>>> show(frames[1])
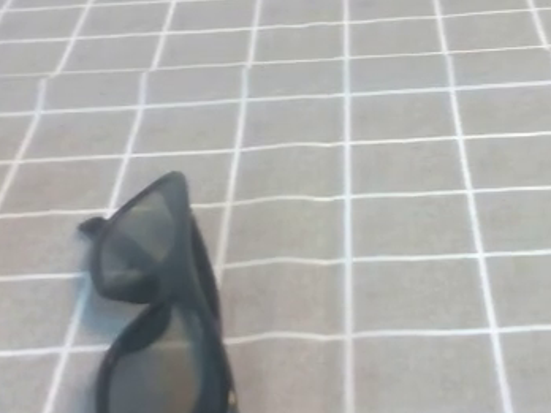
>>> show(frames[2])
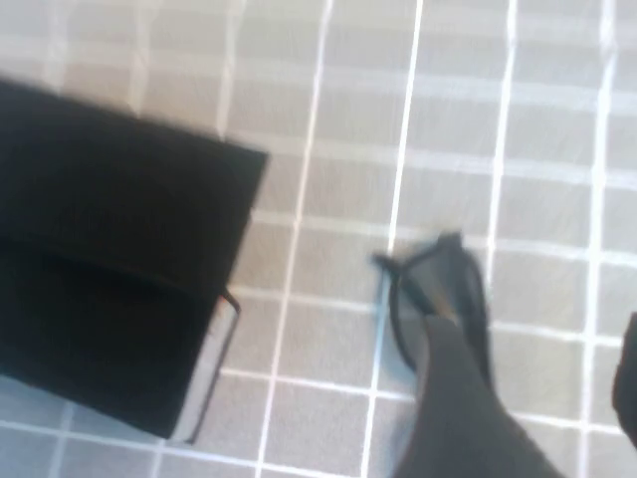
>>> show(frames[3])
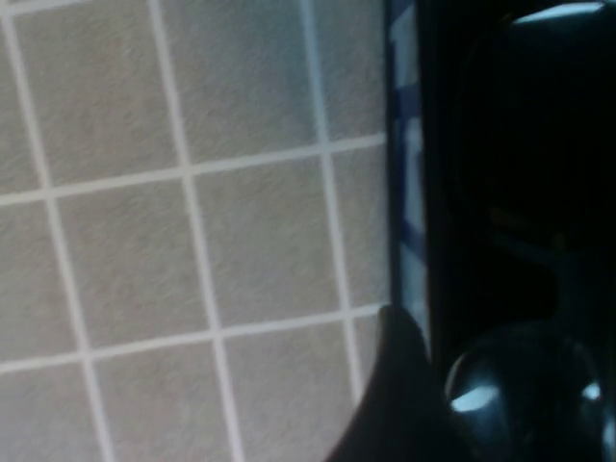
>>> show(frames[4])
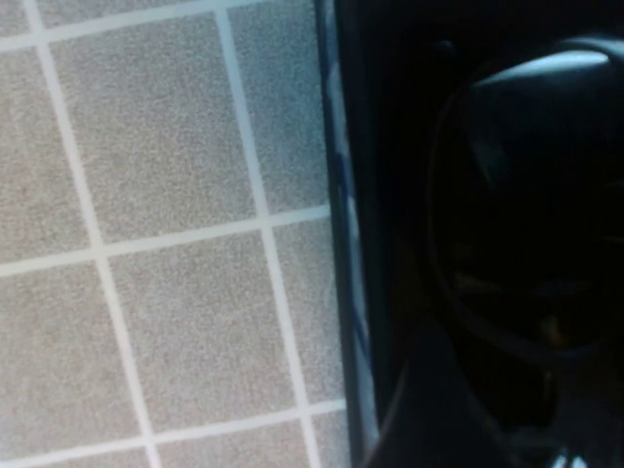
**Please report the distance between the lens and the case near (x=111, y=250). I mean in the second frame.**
11.1 inches

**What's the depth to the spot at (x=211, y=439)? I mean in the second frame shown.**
11.6 inches

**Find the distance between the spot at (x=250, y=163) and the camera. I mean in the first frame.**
16.3 inches

